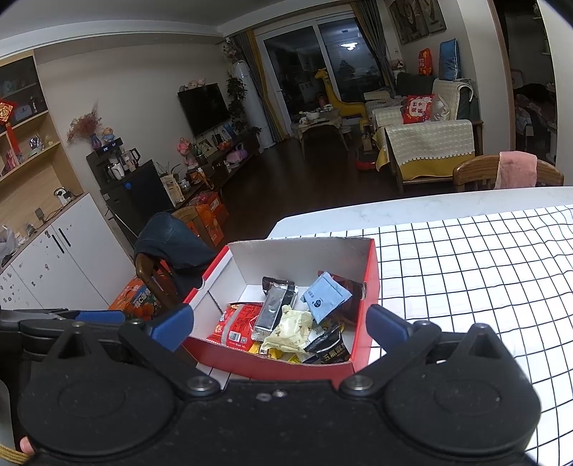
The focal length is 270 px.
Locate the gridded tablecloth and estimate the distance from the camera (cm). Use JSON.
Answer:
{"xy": [484, 272], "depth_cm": 37.0}

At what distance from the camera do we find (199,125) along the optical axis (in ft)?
10.956

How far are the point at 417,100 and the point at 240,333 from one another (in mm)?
2578

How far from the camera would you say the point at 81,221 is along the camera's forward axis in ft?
4.830

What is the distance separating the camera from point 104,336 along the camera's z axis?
0.238 ft

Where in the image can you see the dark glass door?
(344,68)

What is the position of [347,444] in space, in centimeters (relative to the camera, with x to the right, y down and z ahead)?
(1.3, 3.7, 3.9)

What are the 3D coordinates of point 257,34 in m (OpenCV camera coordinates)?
(-0.413, -3.852, 3.774)

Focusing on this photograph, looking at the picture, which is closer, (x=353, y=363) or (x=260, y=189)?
(x=353, y=363)

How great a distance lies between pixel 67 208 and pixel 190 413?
6.556ft

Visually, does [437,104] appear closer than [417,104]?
Yes

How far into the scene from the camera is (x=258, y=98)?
4.266m

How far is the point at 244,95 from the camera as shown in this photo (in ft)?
13.413

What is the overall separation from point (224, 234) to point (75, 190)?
1.372 metres

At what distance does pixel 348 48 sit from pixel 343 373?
5.031 metres

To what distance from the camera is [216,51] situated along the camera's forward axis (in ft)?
12.214

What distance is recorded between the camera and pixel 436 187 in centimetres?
184.3

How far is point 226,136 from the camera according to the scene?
393.5 cm

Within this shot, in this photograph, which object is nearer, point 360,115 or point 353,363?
point 353,363
